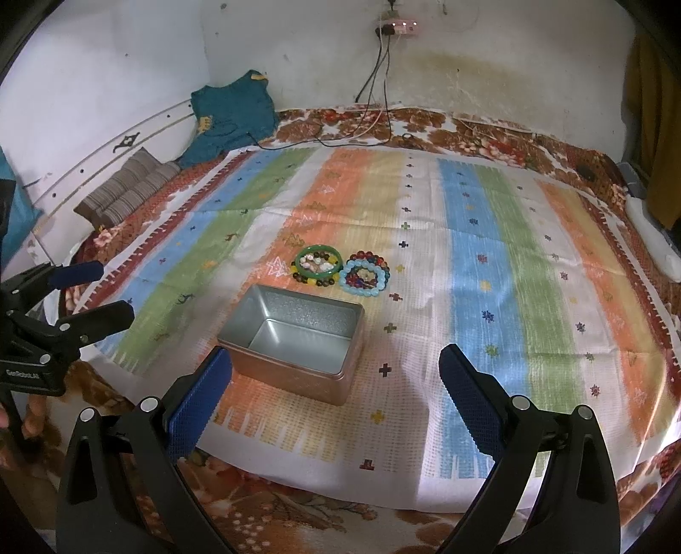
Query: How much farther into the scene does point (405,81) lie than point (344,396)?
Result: around 57.6 cm
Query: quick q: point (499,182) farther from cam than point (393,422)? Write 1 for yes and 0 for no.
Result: 1
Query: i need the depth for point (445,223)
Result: around 46.7 cm
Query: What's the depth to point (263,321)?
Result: around 33.5 cm
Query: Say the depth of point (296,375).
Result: around 23.4 cm
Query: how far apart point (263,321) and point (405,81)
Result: around 106.1 cm
